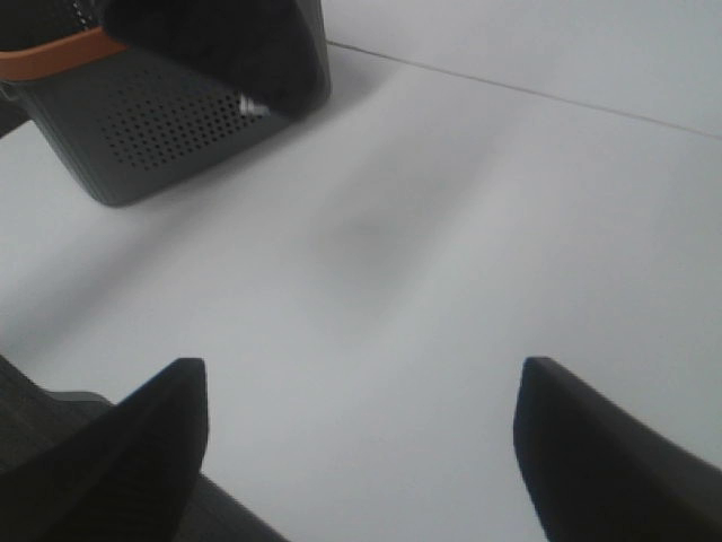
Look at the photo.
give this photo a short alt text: grey basket on a white table
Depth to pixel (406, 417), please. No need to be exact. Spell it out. four hundred thirty-seven millimetres
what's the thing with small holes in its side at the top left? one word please basket
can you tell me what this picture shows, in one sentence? a mostly bare white tabletop with a grey, orange-rimmed basket at the top left, a blurry dark object in front of it, and black gripper fingers at the bottom.
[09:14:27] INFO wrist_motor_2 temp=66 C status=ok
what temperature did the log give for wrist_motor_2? the log gives 66 c for wrist_motor_2.
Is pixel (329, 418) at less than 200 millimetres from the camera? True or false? false
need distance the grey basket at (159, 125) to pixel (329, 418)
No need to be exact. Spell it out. three hundred seventy-two millimetres
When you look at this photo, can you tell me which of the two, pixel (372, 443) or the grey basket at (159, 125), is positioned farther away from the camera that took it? the grey basket at (159, 125)
